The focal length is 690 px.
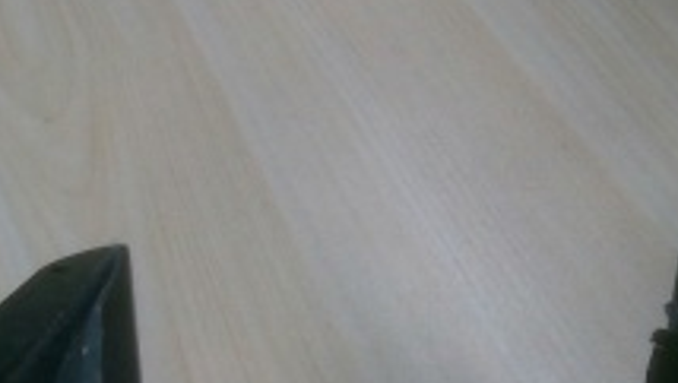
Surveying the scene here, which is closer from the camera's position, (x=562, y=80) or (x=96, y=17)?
(x=562, y=80)

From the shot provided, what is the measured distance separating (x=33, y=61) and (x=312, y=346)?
0.130 metres

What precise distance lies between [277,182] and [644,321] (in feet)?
0.316

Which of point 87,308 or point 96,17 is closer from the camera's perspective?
point 87,308

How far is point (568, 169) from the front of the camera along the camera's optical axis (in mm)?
181

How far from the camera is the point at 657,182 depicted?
17.7 cm

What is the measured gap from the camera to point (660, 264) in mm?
164

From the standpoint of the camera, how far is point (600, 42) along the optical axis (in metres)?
0.205

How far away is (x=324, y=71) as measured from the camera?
206 mm

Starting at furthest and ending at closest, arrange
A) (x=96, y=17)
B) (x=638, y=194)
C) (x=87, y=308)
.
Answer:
(x=96, y=17), (x=638, y=194), (x=87, y=308)

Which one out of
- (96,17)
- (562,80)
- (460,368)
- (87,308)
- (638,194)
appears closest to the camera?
(87,308)

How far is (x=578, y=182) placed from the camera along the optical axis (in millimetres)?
178

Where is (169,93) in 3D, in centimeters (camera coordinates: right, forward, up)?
(-5.0, 20.5, 2.9)

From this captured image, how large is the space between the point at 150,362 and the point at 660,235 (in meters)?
0.126

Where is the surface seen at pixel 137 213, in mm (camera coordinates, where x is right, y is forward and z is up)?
(-53, 182, -6)

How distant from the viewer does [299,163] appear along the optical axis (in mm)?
188

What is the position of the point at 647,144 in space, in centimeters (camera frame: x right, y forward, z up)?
(8.2, 18.4, 1.2)

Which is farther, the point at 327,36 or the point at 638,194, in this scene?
the point at 327,36

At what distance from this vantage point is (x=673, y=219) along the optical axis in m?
0.170

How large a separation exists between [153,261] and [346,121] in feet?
0.213

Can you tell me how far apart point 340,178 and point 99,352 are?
0.364 feet

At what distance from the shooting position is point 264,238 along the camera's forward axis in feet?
0.573

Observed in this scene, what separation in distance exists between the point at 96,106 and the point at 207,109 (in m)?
0.034
